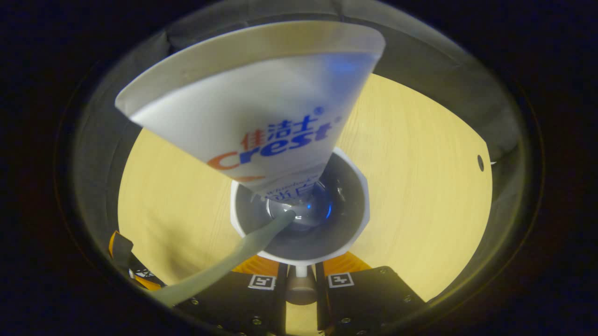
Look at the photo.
Give me the range from the camera to the surface at (326,234). Roughly is fine.
4 in
Could you estimate how far the surface at (268,248) is from the camera? Roughly is fine.
3 in
Which lies at a shorter distance from the camera: the surface at (363,239) or the surface at (382,153)?
The surface at (363,239)
Depth of the surface at (373,197) from the viewer? Roughly is fine.
7 in
What distance is the surface at (361,108) from the camera at? Roughly is fine.
8 in
What distance is the surface at (365,148) from the camera at? Roughly is fine.
8 in
